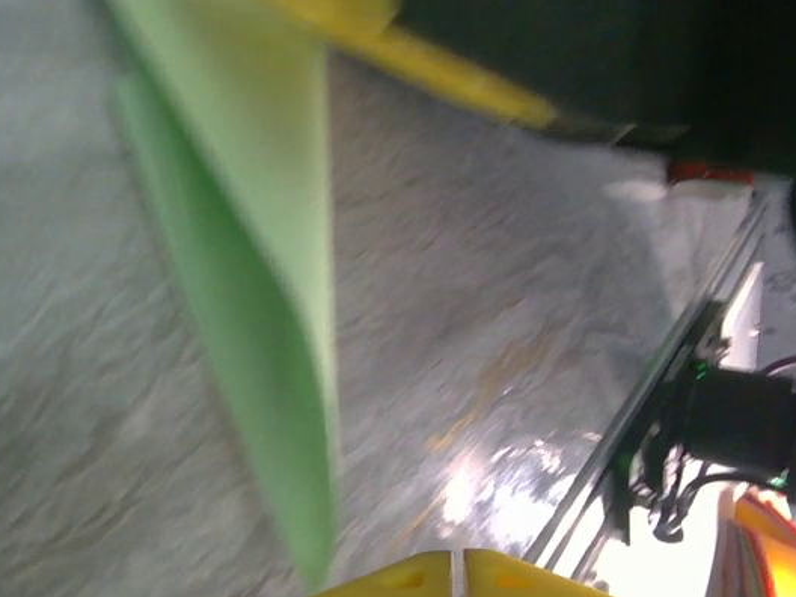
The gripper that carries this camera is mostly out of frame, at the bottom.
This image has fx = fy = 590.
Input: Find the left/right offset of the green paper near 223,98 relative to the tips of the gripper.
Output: The off-center distance of the green paper near 223,98 from the gripper centerline is 4.0 centimeters to the left.
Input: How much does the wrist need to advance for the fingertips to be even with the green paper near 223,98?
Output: In the gripper's forward direction, the gap from the tips to the green paper near 223,98 measures 3.9 centimeters.
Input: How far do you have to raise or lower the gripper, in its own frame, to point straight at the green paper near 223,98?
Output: The TCP, moving up or down in the end effector's frame to center on the green paper near 223,98, needs to go 6.9 centimeters up.
